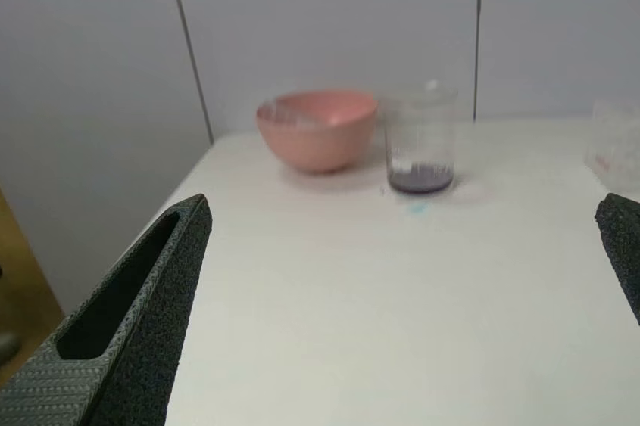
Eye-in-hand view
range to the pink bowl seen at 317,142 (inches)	21.6
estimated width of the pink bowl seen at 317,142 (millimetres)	129
